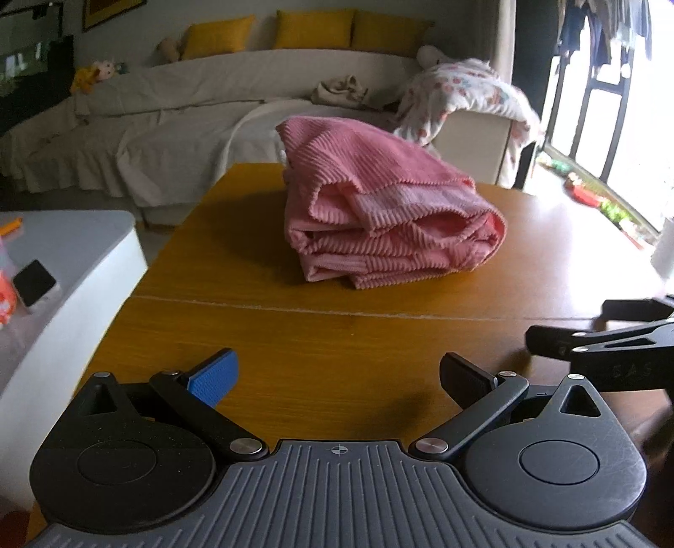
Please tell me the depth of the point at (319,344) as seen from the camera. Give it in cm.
About 17.2 cm from the camera.
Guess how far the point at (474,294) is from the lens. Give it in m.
It's roughly 0.214 m from the lens.
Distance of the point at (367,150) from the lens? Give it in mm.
The depth is 219 mm.
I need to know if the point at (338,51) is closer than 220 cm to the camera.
Yes
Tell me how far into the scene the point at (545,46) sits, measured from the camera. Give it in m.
It's about 0.860 m away.
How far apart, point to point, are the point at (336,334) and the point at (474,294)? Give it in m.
Roughly 0.107 m.
